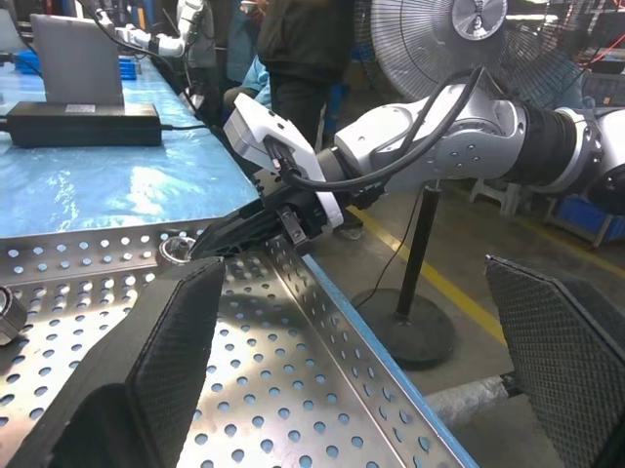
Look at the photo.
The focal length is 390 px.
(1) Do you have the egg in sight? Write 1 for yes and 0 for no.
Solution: 0
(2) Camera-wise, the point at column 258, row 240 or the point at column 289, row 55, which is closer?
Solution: the point at column 258, row 240
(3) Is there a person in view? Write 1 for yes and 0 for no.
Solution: 1
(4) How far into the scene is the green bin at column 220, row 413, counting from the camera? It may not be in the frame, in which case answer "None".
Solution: None
